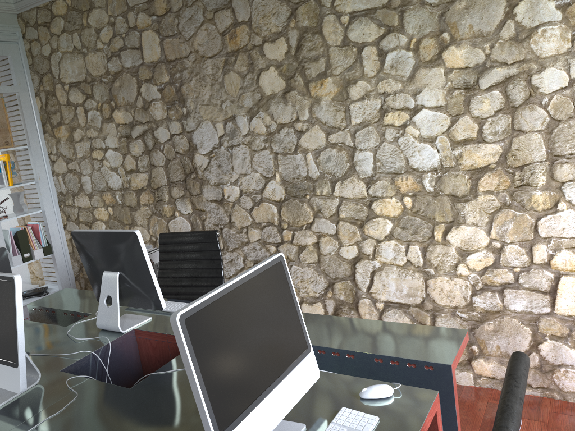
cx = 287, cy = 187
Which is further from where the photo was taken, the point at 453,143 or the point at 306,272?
the point at 306,272

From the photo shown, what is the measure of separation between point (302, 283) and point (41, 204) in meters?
2.55

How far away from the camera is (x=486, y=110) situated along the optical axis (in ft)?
8.05

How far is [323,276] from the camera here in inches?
124

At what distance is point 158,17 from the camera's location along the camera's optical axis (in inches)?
135

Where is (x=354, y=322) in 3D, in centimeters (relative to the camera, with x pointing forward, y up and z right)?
(210, -57, 28)

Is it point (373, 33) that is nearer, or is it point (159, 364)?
point (159, 364)

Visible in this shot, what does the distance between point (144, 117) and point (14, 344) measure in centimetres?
220

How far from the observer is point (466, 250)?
8.68 feet

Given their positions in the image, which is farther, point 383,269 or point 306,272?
point 306,272

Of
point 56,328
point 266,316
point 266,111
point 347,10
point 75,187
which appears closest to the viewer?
point 266,316

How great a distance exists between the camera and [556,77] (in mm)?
2274

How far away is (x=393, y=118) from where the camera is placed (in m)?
2.70

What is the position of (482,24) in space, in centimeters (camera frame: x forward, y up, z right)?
(239, 78, 94)

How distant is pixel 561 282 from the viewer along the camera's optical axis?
7.96ft

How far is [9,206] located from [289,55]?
351 cm

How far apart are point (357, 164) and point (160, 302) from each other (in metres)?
1.32

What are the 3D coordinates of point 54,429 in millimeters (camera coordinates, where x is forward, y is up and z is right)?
(1629, -791, -763)

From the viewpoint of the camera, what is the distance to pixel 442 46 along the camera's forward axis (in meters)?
2.50

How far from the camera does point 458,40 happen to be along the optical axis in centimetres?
245

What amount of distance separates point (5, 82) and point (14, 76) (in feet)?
1.22

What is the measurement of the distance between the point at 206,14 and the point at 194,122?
713 mm

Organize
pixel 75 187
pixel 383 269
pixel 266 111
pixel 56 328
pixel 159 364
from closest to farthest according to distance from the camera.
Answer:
pixel 159 364 < pixel 56 328 < pixel 383 269 < pixel 266 111 < pixel 75 187
